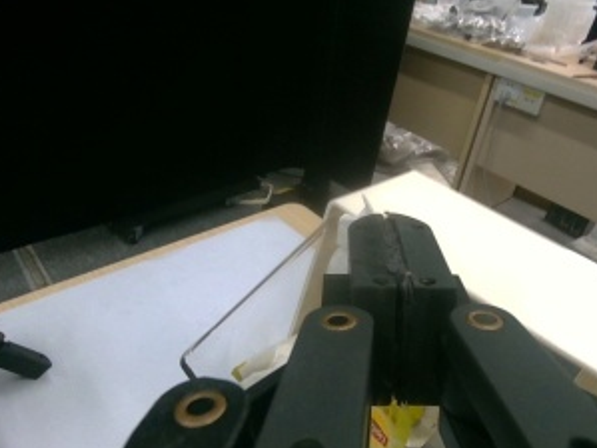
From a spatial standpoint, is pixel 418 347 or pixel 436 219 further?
pixel 436 219

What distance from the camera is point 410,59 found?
1.688 m

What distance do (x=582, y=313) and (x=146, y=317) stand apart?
413mm

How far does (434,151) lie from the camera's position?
213.8 centimetres

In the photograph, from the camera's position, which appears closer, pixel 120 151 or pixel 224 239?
pixel 224 239

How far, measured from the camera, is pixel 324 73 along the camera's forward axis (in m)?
1.285

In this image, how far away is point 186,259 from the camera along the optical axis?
545mm

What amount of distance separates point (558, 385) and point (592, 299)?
132mm

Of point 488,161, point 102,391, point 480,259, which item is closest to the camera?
point 480,259

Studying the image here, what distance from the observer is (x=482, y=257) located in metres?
0.173

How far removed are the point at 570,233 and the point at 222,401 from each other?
2.130 metres

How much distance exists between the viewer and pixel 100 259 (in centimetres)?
153.0

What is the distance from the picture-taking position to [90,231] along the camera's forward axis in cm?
164.8

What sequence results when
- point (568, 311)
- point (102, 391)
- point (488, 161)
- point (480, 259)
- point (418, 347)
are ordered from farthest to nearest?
point (488, 161) → point (102, 391) → point (480, 259) → point (568, 311) → point (418, 347)

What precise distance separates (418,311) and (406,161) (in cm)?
217.7

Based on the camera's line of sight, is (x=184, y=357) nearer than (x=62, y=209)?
Yes

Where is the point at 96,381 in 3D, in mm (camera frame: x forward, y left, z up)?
(402, 176, -138)

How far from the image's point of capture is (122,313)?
0.468 meters

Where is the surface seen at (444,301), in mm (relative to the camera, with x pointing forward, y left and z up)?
(78, -27, -14)

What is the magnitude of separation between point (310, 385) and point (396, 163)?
221.4 cm

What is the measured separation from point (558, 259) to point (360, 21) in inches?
45.91

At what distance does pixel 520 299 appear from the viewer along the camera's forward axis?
0.153 meters

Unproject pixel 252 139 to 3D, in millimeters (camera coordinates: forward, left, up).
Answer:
(1490, 150, 287)
